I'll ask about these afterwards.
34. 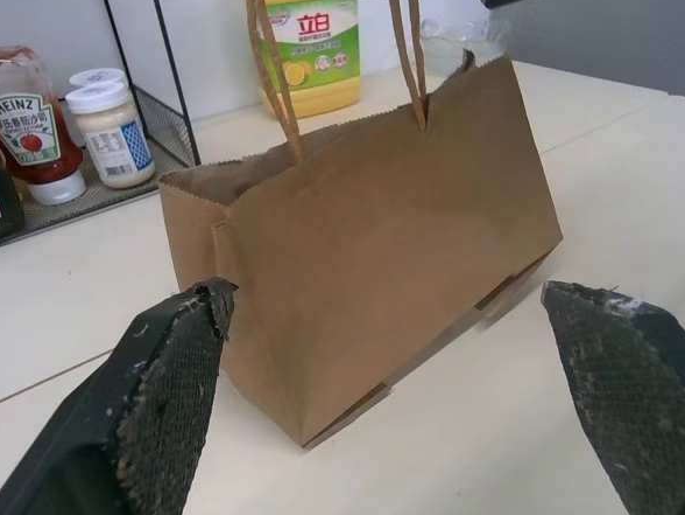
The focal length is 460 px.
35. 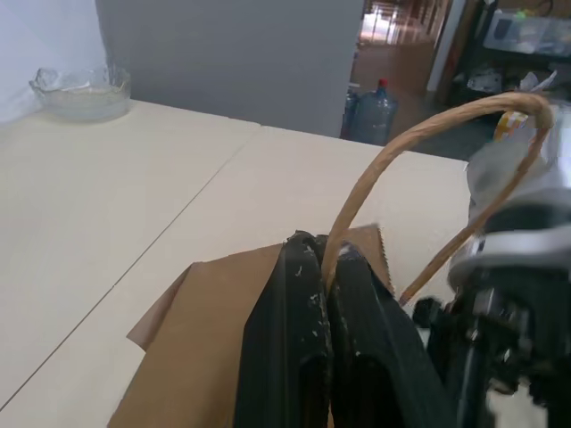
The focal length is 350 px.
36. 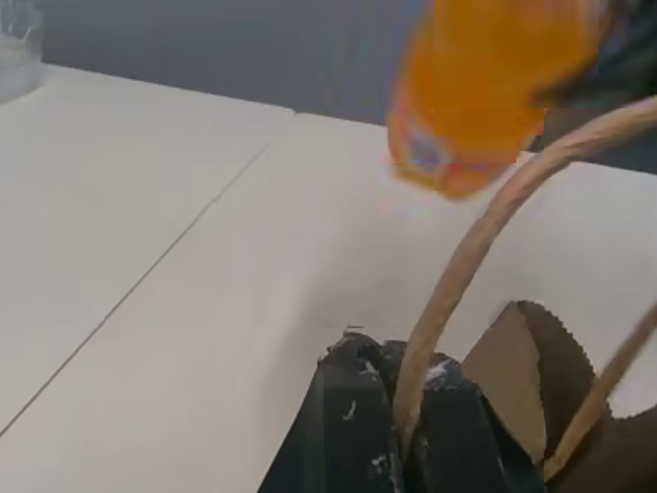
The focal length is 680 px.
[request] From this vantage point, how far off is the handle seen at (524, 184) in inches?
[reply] About 3.0 in.
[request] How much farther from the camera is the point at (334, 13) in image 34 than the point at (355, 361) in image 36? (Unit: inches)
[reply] 20.4 in.
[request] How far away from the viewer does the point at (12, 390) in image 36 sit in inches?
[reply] About 13.4 in.
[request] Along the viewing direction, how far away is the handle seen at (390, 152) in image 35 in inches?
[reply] About 2.9 in.
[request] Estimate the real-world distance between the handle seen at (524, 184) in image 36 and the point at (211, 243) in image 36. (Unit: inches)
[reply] About 16.3 in.
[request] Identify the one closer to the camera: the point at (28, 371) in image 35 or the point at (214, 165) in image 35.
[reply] The point at (28, 371) in image 35.
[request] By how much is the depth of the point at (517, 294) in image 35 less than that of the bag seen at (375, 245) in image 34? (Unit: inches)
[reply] 3.5 in.
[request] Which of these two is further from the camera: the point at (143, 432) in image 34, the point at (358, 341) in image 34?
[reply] The point at (358, 341) in image 34.
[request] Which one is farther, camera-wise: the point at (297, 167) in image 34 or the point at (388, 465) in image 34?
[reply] The point at (388, 465) in image 34.
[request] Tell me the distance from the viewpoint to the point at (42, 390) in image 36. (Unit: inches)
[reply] About 13.5 in.
